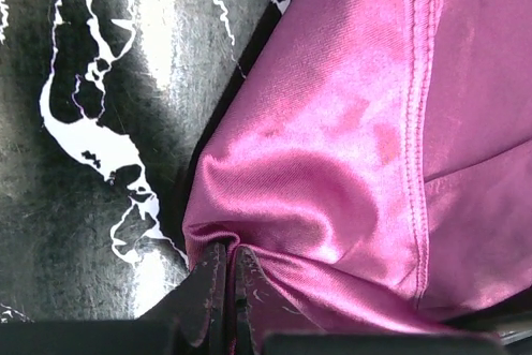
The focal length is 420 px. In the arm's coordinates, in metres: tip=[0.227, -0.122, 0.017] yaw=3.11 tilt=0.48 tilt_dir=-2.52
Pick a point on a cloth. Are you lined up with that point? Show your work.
Cloth: pixel (392, 157)
Where the gripper would land: (225, 239)
Offset right in the picture ≈ 0.064 m
Offset up in the picture ≈ 0.026 m
Picture right, in the arm's axes = (cos(yaw), sin(yaw)) = (cos(3.11), sin(3.11)) = (-1.000, 0.032)
Picture up, in the arm's axes = (-sin(yaw), cos(yaw)) = (-0.032, -1.000)
Move = offset right × picture right + offset up × picture up = 0.064 × (-1.000, 0.032) + 0.026 × (-0.032, -1.000) = (-0.065, -0.024) m
Goal = tip + move = (0.227, -0.122) + (-0.065, -0.024) = (0.162, -0.146) m
Distance to move = √((-0.065)² + (-0.024)²) = 0.069 m
Lined up (within 0.02 m)? 0.069 ≥ 0.02, so no
